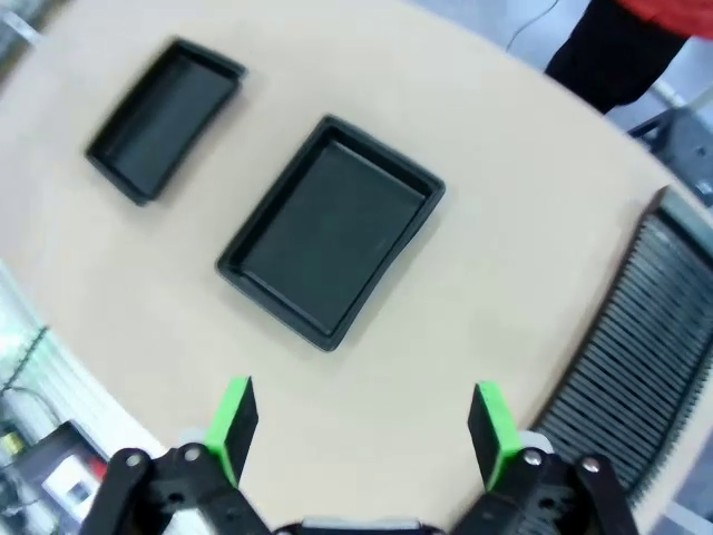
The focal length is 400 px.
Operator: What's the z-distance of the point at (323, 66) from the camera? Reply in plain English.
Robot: The point at (323, 66) is at a depth of 409 millimetres.
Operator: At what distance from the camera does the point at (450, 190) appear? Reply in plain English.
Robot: Relative to the camera, the point at (450, 190) sits at a depth of 385 millimetres.
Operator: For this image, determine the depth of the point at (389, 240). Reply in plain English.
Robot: The range from the camera to the point at (389, 240) is 383 millimetres.
